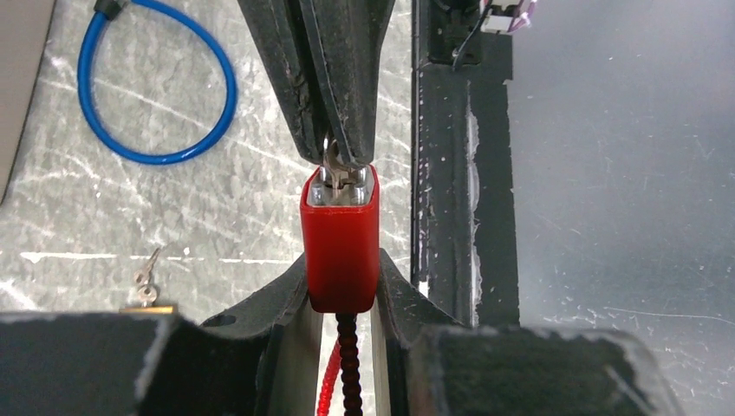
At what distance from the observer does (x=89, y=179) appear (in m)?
0.426

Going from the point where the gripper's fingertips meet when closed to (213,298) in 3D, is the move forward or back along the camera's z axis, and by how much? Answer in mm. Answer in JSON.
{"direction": "forward", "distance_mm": 263}

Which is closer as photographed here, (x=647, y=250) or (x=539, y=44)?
(x=647, y=250)

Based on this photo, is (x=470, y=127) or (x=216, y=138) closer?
(x=216, y=138)

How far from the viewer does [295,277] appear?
106 millimetres

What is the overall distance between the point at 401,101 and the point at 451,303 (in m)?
0.254

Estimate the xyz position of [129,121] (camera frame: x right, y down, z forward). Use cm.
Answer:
(-28.2, -10.6, 44.2)

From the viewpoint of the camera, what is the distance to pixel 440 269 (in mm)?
437

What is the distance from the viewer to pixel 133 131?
440mm

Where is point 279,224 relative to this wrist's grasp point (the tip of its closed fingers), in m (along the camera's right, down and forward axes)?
(-0.095, -0.002, 0.284)

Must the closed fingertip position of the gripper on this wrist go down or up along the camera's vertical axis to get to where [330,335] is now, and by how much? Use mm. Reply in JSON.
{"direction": "down", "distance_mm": 122}

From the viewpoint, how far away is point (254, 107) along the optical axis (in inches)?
17.98

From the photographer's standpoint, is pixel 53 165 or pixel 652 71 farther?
pixel 652 71

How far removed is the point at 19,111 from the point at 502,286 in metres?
0.586

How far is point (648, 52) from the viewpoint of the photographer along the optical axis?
0.514 meters

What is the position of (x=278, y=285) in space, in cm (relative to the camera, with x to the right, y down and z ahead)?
(-2.3, 2.0, 9.9)

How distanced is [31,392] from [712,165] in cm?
67.1

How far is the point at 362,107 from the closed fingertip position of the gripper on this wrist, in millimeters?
80

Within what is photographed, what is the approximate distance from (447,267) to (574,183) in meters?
0.197

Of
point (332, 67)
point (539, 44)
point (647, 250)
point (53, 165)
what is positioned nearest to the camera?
point (332, 67)

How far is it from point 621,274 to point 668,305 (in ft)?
0.221

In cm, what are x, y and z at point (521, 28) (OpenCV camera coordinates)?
(21.0, -24.7, 50.3)

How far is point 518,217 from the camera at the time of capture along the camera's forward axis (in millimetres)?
453

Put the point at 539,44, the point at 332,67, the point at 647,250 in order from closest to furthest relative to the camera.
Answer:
1. the point at 332,67
2. the point at 647,250
3. the point at 539,44

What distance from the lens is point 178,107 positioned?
44.9 centimetres

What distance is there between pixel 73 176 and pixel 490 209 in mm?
488

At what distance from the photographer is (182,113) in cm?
44.8
